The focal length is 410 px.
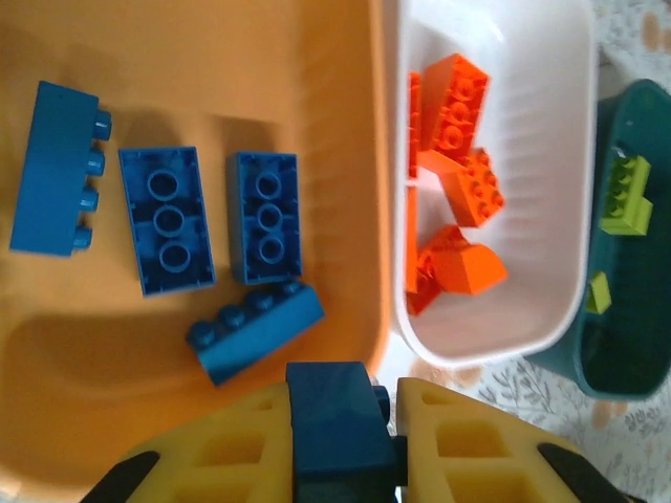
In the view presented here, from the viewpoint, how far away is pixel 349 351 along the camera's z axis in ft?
0.661

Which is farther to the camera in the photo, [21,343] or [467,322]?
[467,322]

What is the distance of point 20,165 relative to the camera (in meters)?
0.170

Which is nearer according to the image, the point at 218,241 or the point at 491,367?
the point at 218,241

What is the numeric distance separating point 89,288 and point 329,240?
11.7 cm

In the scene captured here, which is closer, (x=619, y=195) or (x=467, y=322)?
(x=467, y=322)

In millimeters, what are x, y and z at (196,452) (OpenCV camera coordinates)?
(-23, 33, 66)

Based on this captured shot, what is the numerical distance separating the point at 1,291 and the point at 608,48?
1.650 ft

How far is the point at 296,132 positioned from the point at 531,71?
0.186 m

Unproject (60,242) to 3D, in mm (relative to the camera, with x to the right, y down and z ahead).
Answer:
(-105, -4, 153)

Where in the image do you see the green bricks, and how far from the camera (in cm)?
[624,195], 36.2 cm

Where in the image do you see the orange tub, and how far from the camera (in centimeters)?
[261,84], 21.8 centimeters

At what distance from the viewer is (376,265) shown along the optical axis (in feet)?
0.627

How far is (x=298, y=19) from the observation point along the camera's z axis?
219 millimetres

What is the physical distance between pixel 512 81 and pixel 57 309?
32.2cm

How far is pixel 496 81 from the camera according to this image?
306 mm

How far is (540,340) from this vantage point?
25.8cm

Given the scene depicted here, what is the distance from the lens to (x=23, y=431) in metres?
0.142

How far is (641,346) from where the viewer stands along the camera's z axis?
372 mm

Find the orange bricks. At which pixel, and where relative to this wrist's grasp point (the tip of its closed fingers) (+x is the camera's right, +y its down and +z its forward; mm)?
[460,100], offset (73, -128, 158)

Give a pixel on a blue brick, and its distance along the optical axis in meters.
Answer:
[330, 414], 0.081 meters
